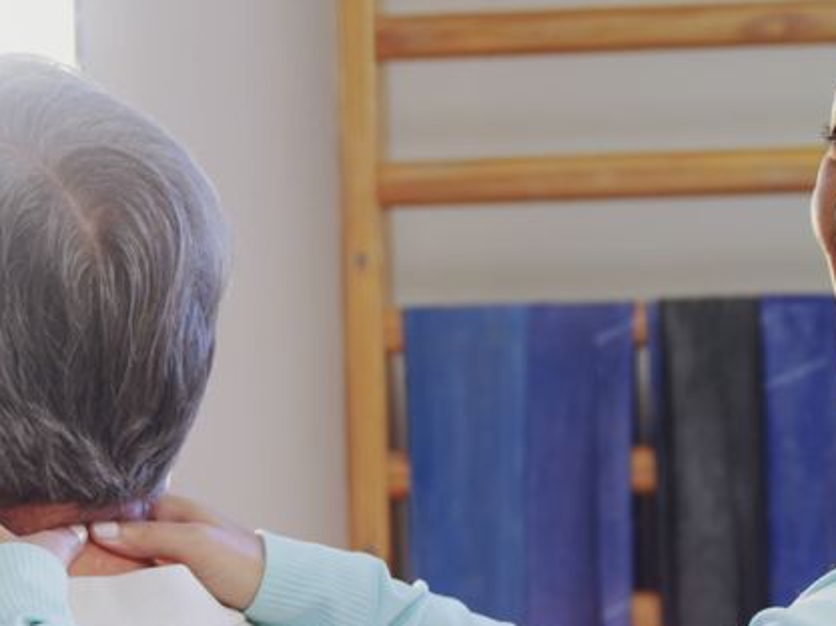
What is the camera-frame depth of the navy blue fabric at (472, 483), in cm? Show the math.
Edges: (464, 306), (464, 603)
Real span parallel to the image plane ≈ 32.0 cm
Apparent span = 603 - 306 = 297 px
Focal length ≈ 1840 px
Distance from the camera = focal length · real span / apparent span = 1840 · 32.0 / 297 = 198.2 cm
